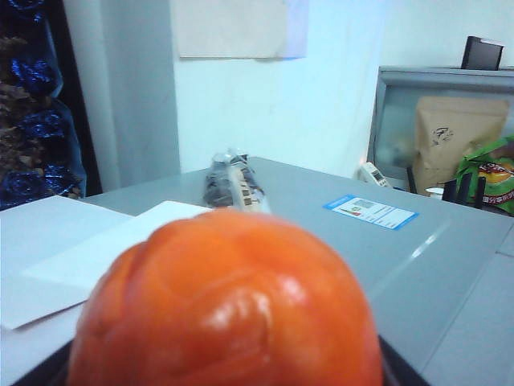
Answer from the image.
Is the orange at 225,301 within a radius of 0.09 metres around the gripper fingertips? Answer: Yep.
